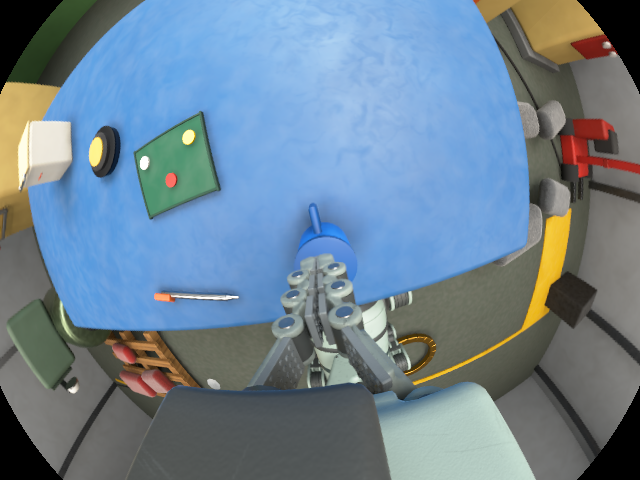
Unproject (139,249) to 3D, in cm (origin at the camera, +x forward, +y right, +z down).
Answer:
(30.5, -34.9, 1.8)

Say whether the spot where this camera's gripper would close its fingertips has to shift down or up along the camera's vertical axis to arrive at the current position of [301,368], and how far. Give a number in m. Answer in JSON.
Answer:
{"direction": "down", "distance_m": 0.031}

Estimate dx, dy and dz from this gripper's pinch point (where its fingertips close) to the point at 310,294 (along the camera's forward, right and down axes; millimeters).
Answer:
(-32, -5, 3)

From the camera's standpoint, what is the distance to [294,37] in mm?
209

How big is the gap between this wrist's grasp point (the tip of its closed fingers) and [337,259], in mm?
87

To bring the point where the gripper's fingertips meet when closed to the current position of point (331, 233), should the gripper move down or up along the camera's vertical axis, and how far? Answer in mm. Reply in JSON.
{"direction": "up", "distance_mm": 35}

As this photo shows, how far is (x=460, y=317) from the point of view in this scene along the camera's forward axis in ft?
4.675

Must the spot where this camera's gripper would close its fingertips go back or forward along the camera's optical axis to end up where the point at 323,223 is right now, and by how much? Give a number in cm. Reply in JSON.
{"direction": "forward", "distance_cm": 14.2}

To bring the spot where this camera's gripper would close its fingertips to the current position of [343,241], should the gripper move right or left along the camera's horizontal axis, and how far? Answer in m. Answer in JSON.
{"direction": "right", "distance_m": 0.026}

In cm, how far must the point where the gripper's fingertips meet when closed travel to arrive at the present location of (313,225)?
10.5

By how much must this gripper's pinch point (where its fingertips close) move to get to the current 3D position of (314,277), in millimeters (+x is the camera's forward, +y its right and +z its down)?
(-20, -3, -4)

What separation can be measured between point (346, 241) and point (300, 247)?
54 mm

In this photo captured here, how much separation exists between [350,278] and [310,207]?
0.093 metres

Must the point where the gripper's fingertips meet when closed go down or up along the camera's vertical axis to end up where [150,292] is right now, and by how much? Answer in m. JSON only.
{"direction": "down", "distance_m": 0.083}

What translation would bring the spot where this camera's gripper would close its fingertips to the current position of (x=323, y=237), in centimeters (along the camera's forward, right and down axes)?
(7.8, 0.4, -3.0)

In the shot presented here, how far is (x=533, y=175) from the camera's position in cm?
105.4

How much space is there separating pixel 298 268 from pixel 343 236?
6.9cm

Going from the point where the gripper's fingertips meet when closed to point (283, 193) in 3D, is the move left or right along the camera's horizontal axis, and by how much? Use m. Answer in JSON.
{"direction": "left", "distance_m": 0.050}

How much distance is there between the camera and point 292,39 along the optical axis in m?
0.210

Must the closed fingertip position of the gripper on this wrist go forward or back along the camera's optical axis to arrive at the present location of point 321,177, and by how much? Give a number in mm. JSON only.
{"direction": "forward", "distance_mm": 130}
